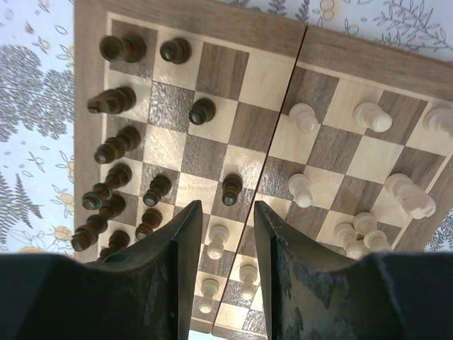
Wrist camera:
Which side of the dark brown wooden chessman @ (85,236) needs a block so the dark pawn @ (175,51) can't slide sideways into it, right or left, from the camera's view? right
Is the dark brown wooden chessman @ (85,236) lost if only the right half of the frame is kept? yes
